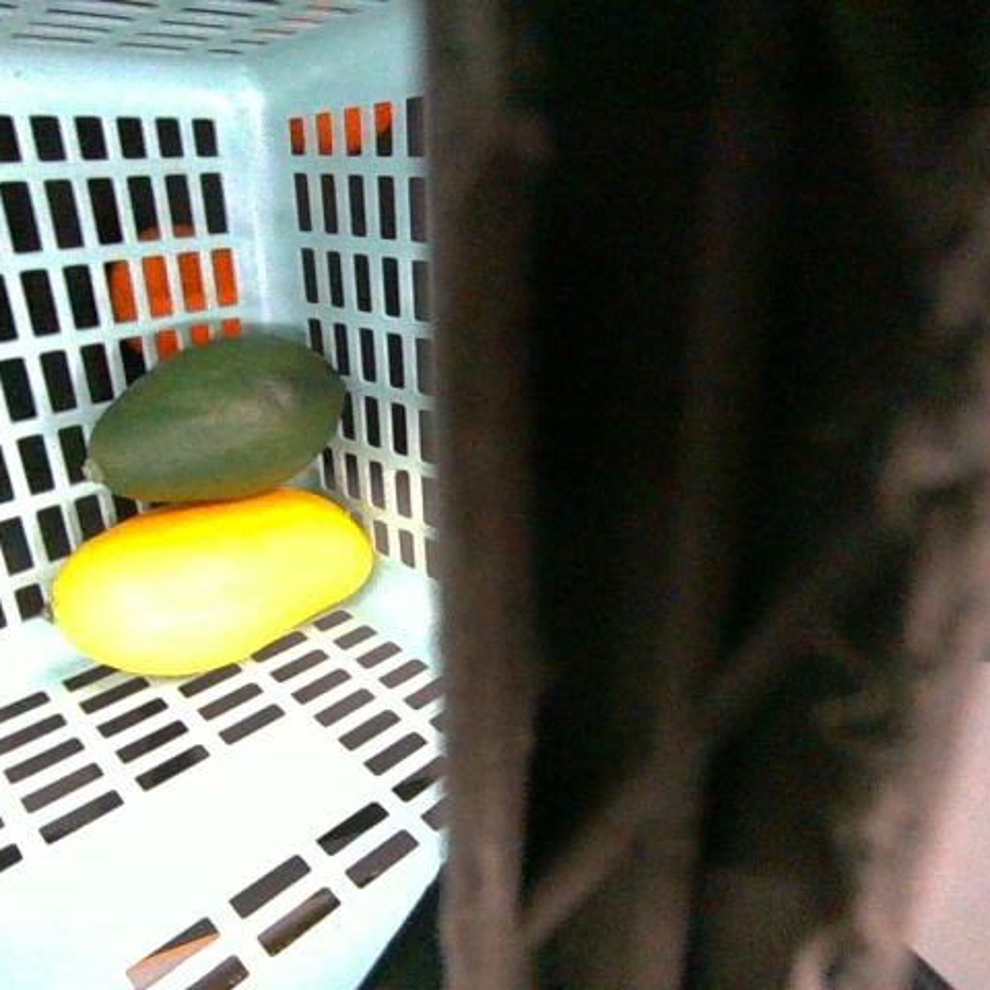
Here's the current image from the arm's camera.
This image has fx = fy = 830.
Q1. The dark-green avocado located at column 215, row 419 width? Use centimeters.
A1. My estimate is 5.3 cm.

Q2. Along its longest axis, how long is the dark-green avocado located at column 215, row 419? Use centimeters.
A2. 8.8 cm end to end.

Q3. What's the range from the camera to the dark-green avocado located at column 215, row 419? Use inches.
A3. Maybe 10.6 in.

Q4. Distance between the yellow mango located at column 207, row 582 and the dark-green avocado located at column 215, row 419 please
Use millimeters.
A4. Just about 55 mm.

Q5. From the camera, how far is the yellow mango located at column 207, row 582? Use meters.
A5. It's 0.278 m away.

